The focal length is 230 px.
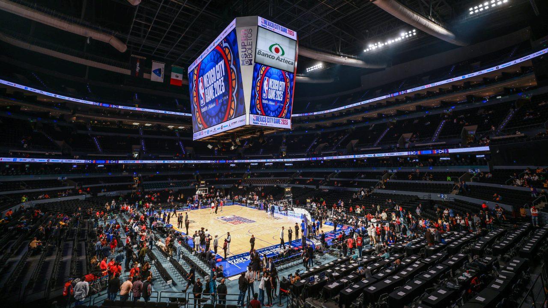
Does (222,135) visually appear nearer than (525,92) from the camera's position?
Yes

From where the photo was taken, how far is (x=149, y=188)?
36812 mm

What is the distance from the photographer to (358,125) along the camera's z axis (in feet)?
139

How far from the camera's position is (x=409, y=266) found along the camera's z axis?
9086 mm

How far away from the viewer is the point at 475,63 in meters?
27.6

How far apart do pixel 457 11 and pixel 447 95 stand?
9.51 meters

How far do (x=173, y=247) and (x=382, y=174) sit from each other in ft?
94.4

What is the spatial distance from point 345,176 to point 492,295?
3182cm

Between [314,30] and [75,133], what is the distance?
1473 inches

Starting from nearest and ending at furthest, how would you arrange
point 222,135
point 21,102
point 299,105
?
point 222,135 < point 21,102 < point 299,105

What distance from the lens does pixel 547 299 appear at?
5082 millimetres

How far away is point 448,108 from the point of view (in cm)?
3059

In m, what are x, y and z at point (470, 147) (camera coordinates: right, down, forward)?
(19.88, -0.63, 23.39)

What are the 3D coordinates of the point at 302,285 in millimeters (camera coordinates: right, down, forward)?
(1070, 4873, 8547)

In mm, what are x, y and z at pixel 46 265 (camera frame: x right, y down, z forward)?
(-10588, 5199, 10766)

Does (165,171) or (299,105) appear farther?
(299,105)

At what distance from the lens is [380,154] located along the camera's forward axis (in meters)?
31.9

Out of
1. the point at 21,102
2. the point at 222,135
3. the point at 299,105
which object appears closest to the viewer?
the point at 222,135

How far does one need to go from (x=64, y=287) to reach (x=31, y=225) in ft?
35.6

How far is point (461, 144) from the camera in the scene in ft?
85.7

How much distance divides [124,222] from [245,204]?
16895mm

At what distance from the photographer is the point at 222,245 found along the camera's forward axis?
652 inches
